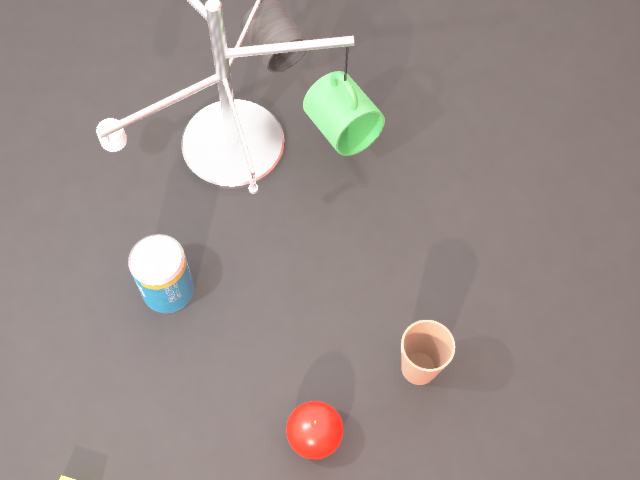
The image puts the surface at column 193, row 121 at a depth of 130.3 centimeters.
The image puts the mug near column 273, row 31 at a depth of 117.8 centimeters.
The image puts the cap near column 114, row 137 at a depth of 111.3 centimeters.
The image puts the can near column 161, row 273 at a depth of 108.6 centimeters.
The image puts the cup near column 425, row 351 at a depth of 114.8 centimeters.
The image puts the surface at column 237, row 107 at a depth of 131.6 centimeters.
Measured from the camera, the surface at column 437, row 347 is 111.8 centimeters away.
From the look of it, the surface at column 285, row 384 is 113.7 centimeters from the camera.
